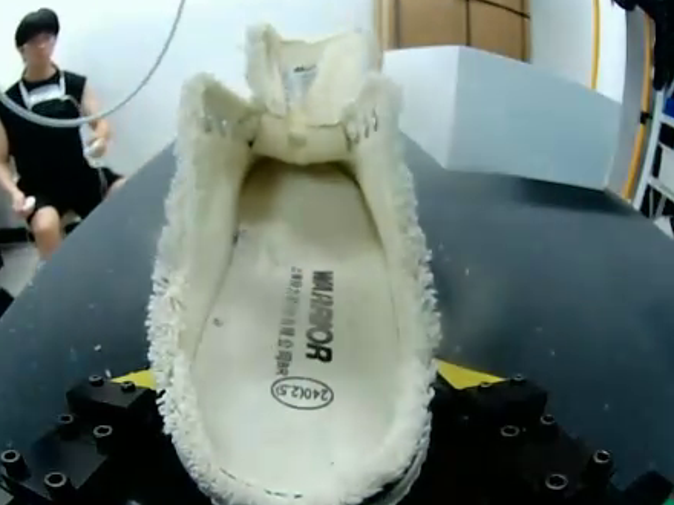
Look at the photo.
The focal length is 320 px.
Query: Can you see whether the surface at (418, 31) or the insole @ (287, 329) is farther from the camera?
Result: the surface at (418, 31)
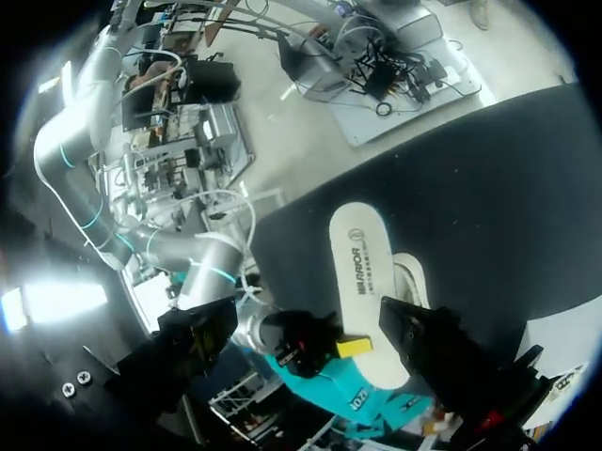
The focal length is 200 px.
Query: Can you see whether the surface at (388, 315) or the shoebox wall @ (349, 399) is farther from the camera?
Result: the shoebox wall @ (349, 399)
